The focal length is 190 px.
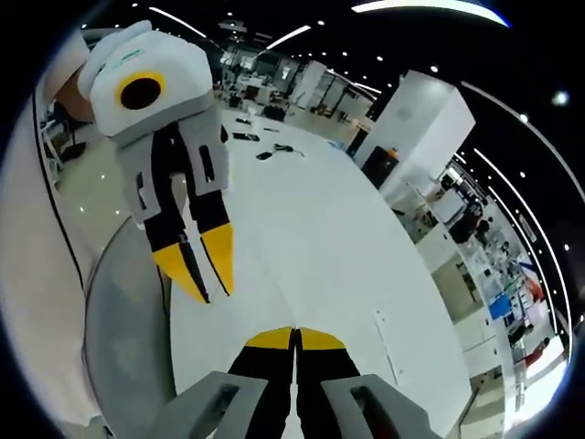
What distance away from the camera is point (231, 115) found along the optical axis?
1.232 metres

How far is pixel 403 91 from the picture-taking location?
231.7cm

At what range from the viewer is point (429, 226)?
3.527 meters

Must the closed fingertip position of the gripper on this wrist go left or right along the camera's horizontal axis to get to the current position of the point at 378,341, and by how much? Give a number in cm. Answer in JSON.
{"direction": "right", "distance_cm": 25.0}

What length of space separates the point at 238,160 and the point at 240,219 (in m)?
0.376

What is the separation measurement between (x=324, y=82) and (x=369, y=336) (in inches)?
276.28

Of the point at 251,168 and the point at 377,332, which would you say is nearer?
the point at 377,332

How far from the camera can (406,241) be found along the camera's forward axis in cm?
100.2

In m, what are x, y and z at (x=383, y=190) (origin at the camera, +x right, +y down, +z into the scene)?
(1.383, -0.677, 2.708)

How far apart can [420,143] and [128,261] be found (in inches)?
126.49

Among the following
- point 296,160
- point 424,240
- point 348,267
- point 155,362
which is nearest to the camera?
point 155,362

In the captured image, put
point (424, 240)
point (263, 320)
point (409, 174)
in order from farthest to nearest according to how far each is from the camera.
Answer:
point (409, 174), point (424, 240), point (263, 320)

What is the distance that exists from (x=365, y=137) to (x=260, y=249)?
3530 millimetres

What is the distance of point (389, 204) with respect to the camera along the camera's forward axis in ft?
9.509

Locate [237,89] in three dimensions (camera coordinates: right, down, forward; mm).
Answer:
(-1589, -4080, 4119)

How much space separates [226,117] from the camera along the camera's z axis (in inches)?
46.01

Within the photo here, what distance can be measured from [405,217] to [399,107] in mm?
2146

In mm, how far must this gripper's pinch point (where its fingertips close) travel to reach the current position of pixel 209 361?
320

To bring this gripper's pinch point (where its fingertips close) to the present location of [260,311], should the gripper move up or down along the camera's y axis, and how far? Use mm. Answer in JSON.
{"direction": "down", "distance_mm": 126}

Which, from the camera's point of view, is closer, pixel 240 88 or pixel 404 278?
pixel 404 278

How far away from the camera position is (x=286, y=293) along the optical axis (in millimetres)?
489

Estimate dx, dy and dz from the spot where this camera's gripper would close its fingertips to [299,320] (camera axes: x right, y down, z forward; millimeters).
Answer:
(2, 160, 322)

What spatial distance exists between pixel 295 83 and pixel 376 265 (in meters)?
6.607

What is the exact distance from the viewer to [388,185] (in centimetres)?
262.8

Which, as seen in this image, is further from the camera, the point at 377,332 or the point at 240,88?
the point at 240,88

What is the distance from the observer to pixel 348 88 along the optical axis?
198.31 inches

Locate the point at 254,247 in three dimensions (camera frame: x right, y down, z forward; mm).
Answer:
(-112, 37, 544)
